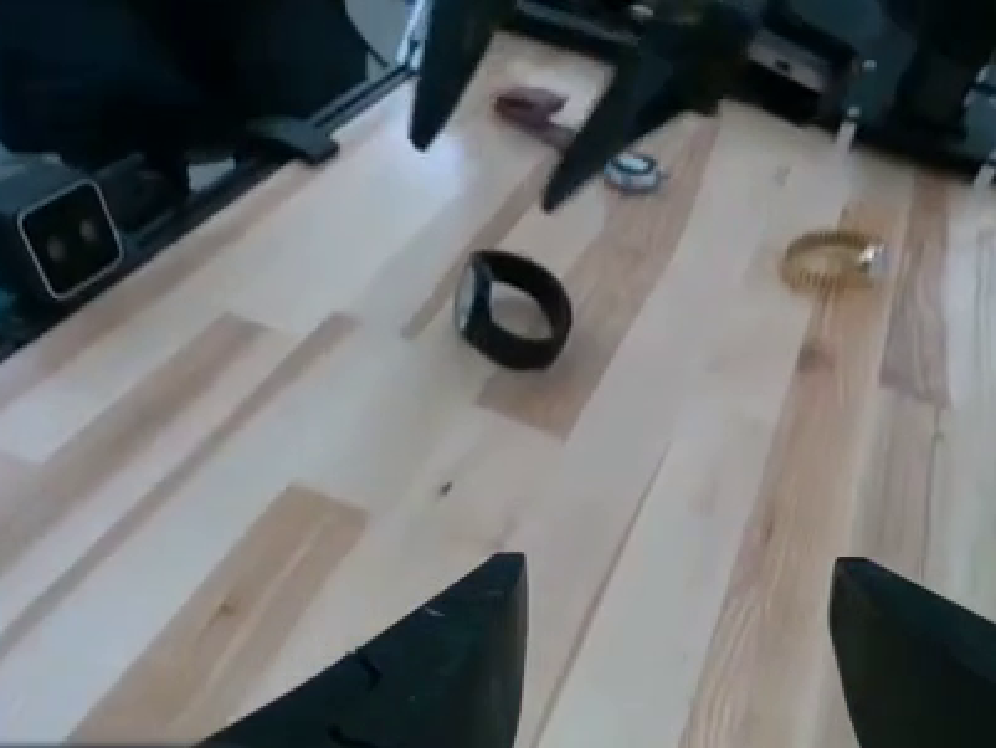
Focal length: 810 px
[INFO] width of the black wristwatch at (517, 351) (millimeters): 57
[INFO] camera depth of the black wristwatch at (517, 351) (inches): 14.9
